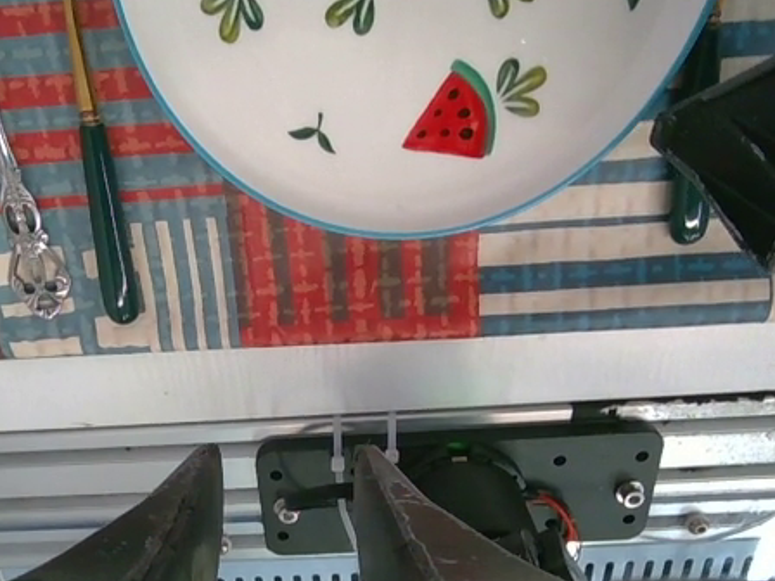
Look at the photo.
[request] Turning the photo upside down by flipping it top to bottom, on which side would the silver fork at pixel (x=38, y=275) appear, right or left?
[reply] left
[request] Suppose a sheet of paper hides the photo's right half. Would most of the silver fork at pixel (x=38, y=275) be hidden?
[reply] no
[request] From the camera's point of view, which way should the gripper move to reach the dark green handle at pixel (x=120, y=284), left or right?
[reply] left
